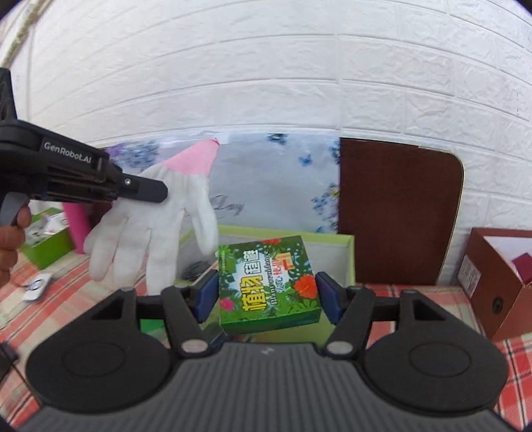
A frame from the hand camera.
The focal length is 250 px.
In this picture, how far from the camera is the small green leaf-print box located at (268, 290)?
5.0 inches.
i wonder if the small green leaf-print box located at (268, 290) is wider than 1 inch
Yes.
